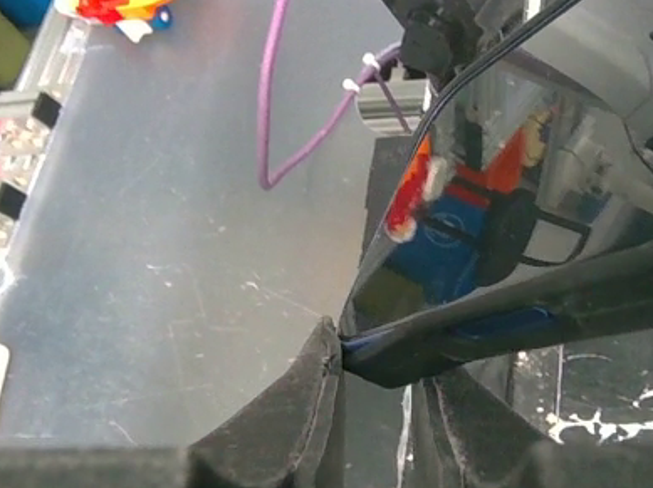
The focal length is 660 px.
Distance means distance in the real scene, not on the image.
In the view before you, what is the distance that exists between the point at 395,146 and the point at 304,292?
137mm

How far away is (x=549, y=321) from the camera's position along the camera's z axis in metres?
0.082

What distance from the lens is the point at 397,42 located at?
22.25 inches

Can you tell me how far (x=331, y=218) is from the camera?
523 mm

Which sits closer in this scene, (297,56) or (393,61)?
(393,61)

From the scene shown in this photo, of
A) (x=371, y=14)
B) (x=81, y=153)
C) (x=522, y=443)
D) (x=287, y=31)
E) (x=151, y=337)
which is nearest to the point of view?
(x=522, y=443)

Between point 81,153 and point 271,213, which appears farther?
point 81,153

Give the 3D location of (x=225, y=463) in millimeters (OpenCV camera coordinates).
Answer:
(-11, 23, 71)

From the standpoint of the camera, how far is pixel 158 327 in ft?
1.812

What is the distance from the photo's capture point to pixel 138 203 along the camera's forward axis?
62.1 centimetres

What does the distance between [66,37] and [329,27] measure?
34.8 cm

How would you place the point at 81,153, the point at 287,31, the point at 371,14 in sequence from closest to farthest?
the point at 371,14
the point at 287,31
the point at 81,153

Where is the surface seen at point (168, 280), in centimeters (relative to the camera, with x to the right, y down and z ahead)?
(-13.1, 3.1, 56.9)

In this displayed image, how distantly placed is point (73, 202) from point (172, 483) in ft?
2.204

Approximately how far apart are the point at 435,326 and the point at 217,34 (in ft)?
2.068

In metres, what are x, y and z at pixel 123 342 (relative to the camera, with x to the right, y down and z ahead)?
(-0.167, 0.082, 0.562)

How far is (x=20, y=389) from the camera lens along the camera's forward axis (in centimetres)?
58.9

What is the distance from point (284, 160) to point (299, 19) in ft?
0.514

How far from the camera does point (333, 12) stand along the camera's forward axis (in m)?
0.616

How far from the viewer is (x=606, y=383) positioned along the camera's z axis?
386 millimetres

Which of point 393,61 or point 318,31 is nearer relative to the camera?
point 393,61

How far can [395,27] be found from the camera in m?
0.575

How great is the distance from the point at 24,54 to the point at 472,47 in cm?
214.5
